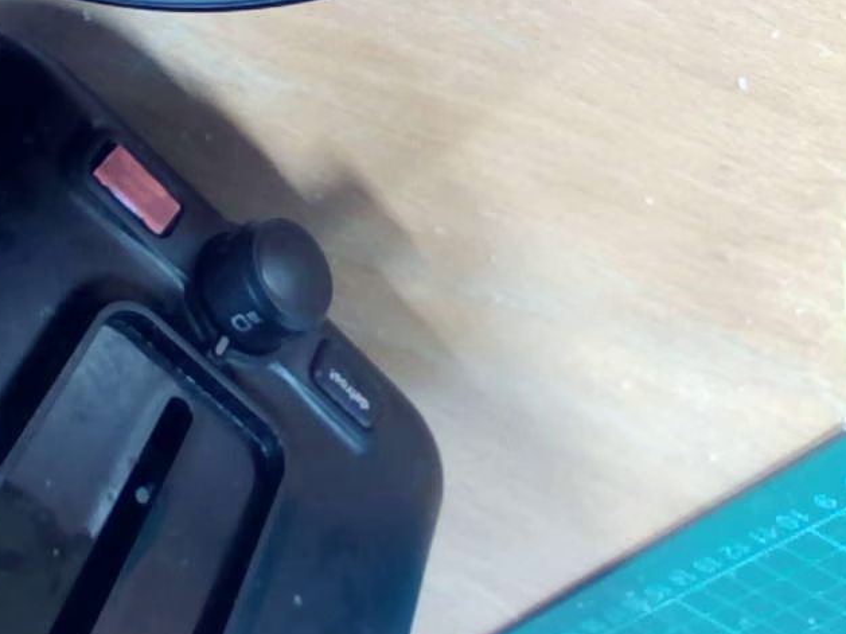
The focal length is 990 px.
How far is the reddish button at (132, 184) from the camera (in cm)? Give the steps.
Physical span ≈ 2.7 cm
Edges: (102, 156), (173, 222)
Span in the image = sqrt((173 - 102)^2 + (222 - 156)^2) = 97 px
Depth = focal length * physical span / span in the image = 990 * 2.7 / 97 = 27.6 cm
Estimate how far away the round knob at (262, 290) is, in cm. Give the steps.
Physical span ≈ 3.6 cm
Edges: (229, 230), (289, 338)
Span in the image = sqrt((289 - 229)^2 + (338 - 230)^2) = 124 px
Depth = focal length * physical span / span in the image = 990 * 3.6 / 124 = 28.7 cm
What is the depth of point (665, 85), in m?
0.275
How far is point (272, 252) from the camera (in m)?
0.283
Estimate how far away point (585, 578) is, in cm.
43.8
